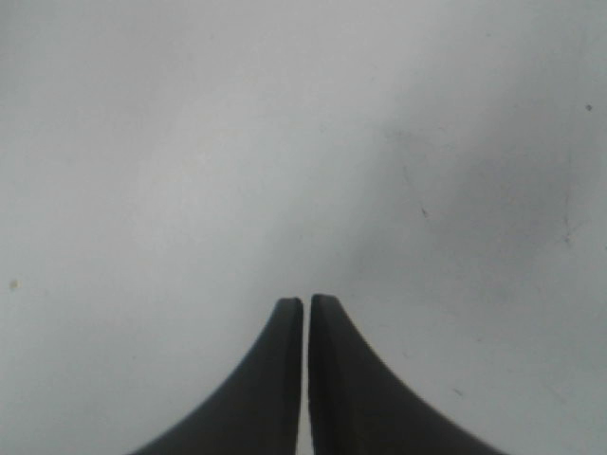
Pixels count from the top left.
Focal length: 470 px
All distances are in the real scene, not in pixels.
range the spot at pixel <326, 416> to the spot at pixel <430, 294>: 0.132 m.
depth reading for the spot at pixel <353, 181>: 0.203 m.
the spot at pixel <542, 144> distance to camera: 0.196 m.
true distance the spot at pixel <276, 257> to the spot at pixel <590, 236>: 0.133 m.
